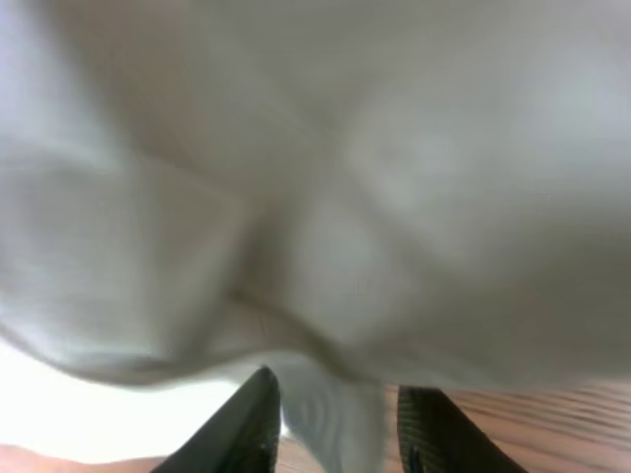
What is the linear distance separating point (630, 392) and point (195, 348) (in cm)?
11.3

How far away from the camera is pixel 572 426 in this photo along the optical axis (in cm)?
8.6

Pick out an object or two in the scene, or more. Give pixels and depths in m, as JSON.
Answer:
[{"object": "shirt", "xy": [380, 171], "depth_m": 0.085}]

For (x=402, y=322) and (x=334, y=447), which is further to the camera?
(x=334, y=447)

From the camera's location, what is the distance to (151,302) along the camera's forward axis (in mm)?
136

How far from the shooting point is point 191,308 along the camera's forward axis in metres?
0.128

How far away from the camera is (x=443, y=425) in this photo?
0.066 metres

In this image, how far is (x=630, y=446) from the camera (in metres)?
0.081

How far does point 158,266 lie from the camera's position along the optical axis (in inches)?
5.05

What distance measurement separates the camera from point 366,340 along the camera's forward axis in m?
0.101

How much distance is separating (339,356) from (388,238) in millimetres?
36

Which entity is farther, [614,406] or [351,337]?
[351,337]

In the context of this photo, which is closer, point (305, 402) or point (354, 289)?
point (354, 289)

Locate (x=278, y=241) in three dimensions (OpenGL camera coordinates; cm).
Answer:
(-0.9, -0.1, -10.4)

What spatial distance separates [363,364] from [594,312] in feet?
0.172

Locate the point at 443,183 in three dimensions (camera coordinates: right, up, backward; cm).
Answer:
(2.4, 1.0, -7.9)

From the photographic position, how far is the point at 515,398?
89 mm

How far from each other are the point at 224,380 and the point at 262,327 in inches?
1.28
